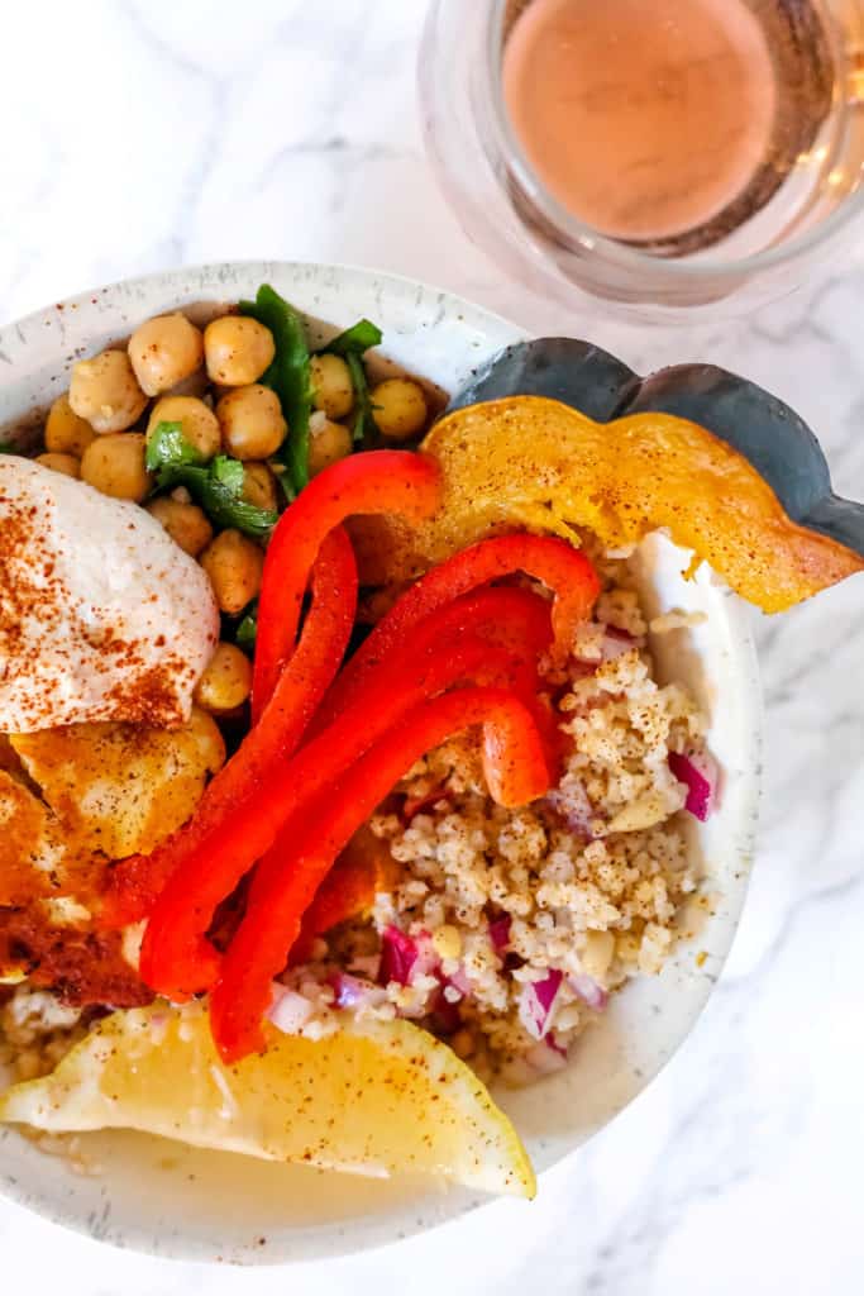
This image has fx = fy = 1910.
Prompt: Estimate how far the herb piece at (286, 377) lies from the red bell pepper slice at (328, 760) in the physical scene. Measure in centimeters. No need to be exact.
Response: Around 6 cm.

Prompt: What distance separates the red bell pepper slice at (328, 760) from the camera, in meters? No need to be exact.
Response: 0.30 m, roughly.

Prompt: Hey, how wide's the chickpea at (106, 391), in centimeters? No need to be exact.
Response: Around 1 cm, I'd say.

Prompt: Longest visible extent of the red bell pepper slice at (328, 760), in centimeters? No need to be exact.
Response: I'd say 8 cm.

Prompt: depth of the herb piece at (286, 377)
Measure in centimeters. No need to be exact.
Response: It's 30 cm away.

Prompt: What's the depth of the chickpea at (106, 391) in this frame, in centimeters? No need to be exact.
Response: It's roughly 29 cm from the lens.

